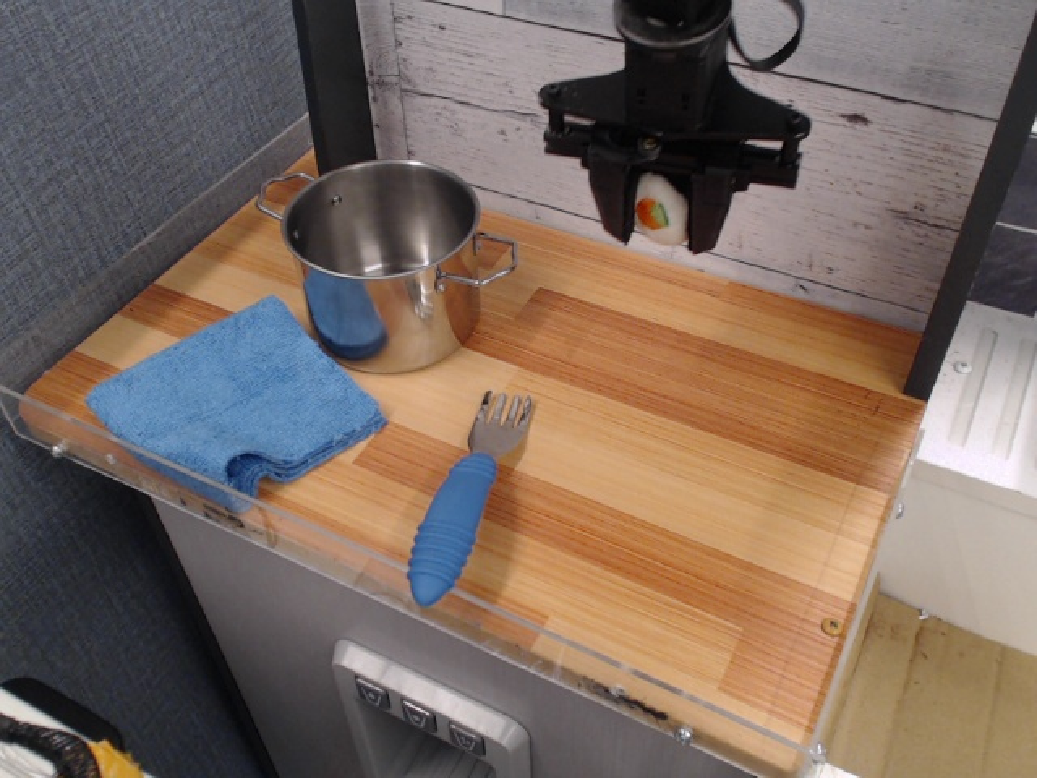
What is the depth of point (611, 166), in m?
0.385
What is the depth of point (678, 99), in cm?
35.1
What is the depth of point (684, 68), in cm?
33.9
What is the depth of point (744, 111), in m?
0.366
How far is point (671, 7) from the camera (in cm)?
31.9
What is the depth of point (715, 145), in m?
0.373
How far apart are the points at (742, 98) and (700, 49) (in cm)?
5.1
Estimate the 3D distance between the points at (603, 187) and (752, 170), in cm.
5.9
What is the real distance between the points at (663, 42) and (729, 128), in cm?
5.2
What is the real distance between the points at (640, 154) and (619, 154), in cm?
0.9
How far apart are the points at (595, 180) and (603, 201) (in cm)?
1.2
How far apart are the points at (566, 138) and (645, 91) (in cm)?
4.9
